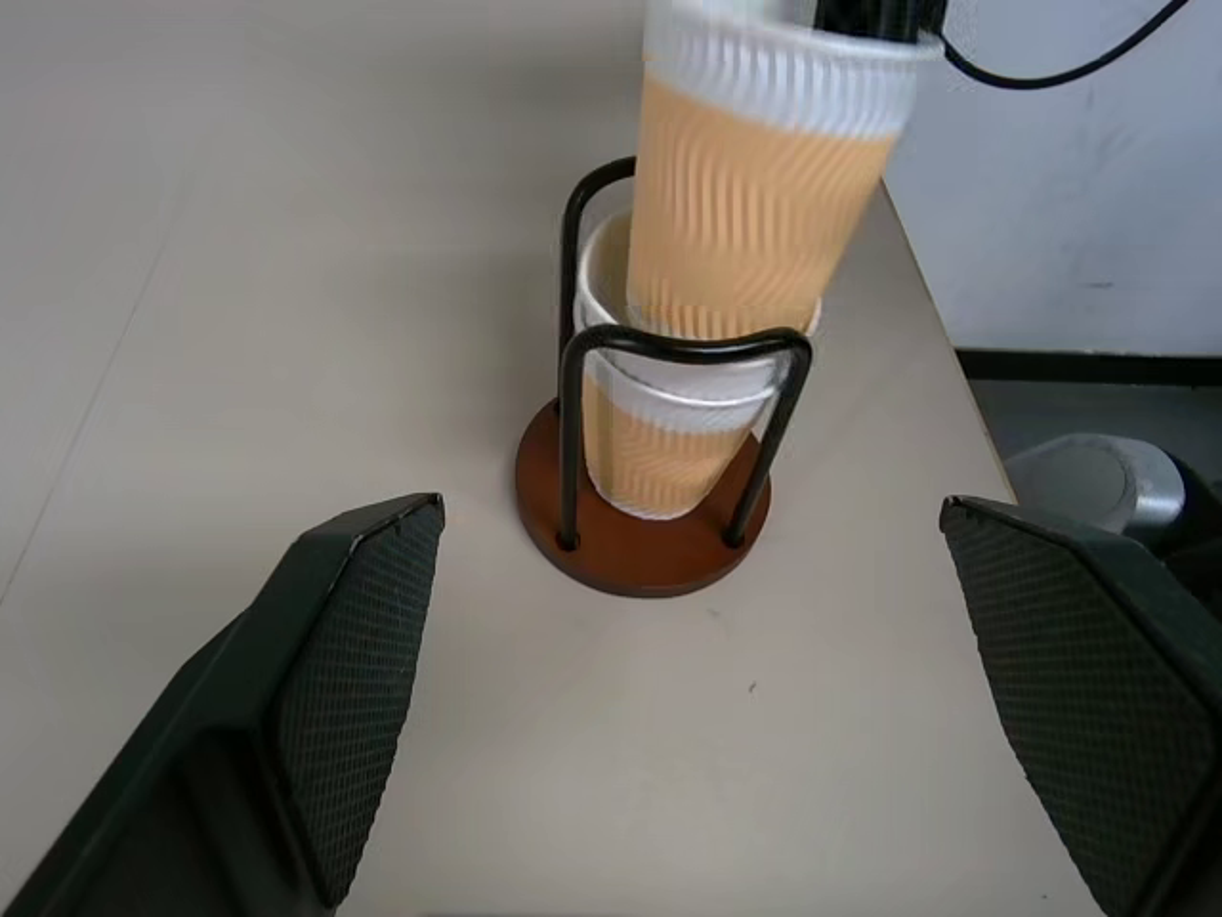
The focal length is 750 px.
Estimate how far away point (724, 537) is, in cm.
28.5
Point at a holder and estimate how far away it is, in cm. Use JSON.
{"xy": [621, 554], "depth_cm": 28.1}
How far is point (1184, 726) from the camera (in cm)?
6.1
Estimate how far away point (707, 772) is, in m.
0.252
